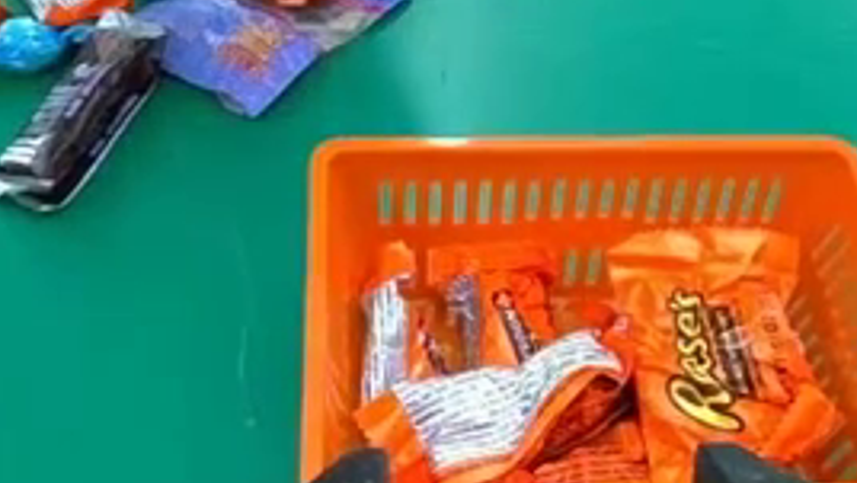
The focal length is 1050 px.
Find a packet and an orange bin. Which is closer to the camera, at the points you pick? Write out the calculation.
Packet: pixel (730, 388), depth ≈ 26.6 cm
Orange bin: pixel (564, 193), depth ≈ 29.4 cm
Compare the depths: 26.6 < 29.4
Answer: packet
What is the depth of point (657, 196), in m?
0.30
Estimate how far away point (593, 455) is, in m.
0.27
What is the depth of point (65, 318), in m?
0.32
